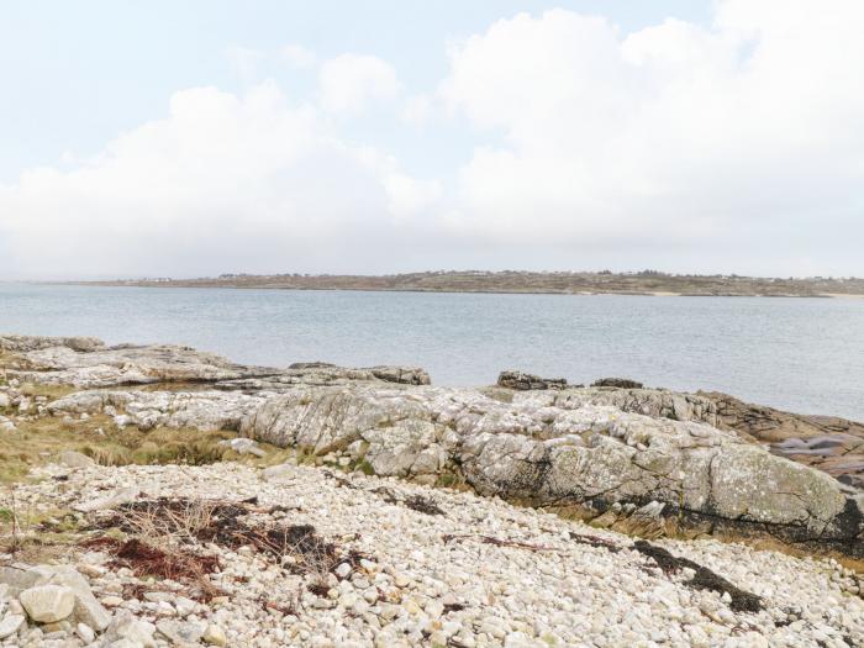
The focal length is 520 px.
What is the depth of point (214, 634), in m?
6.113
